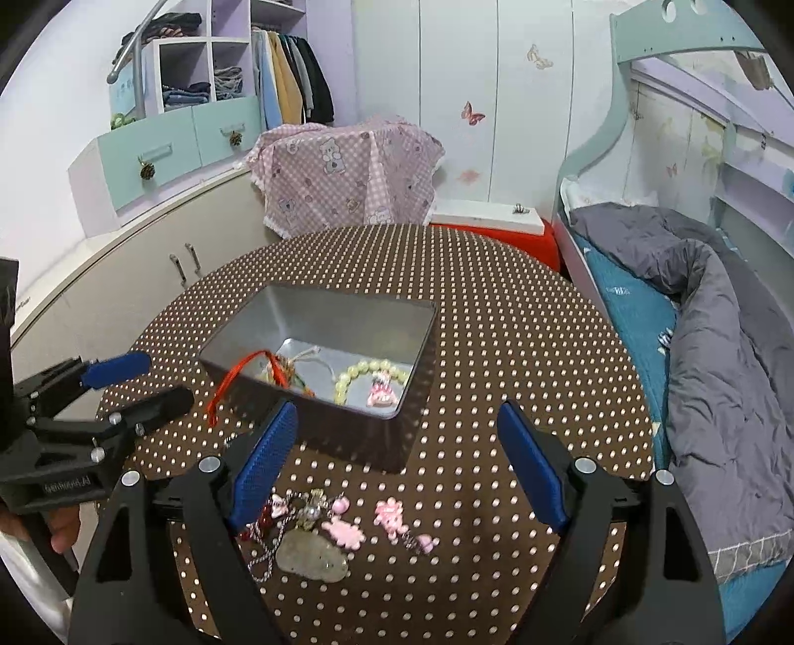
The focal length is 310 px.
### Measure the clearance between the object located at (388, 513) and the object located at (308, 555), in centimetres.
2.6 centimeters

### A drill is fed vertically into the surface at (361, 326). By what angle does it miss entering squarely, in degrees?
89 deg

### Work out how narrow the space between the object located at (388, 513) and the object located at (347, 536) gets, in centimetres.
1.1 centimeters

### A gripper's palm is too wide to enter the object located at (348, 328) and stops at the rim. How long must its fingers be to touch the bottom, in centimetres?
6.4 centimeters

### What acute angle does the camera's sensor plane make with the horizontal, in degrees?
50 deg

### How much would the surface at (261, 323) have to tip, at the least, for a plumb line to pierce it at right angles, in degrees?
90 deg

